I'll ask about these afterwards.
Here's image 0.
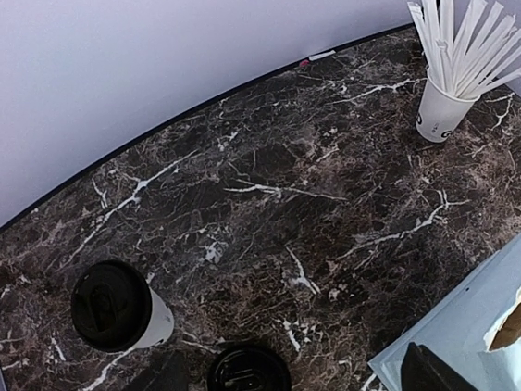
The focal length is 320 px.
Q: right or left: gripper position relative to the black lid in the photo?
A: right
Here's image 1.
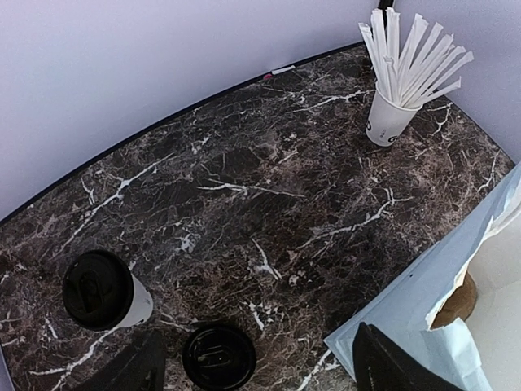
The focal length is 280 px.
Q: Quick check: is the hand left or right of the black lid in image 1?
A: right
